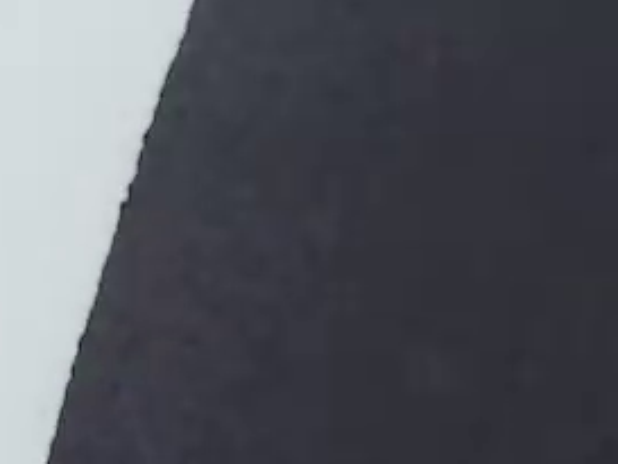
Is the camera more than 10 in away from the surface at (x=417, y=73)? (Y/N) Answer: Y
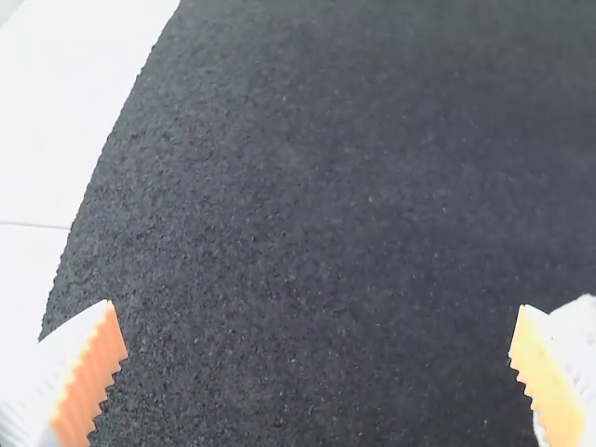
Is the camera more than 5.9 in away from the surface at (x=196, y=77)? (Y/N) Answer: Y
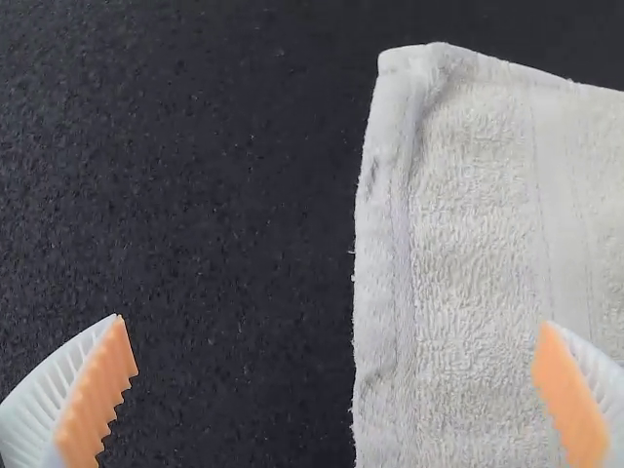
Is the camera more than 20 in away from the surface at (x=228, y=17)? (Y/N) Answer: N
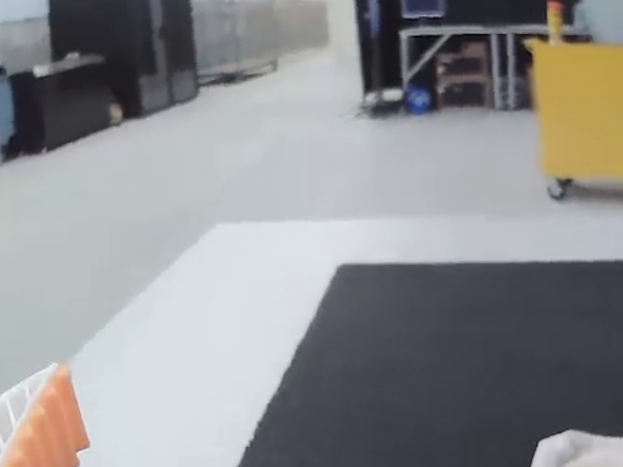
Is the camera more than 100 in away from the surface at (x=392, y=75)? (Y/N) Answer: Y
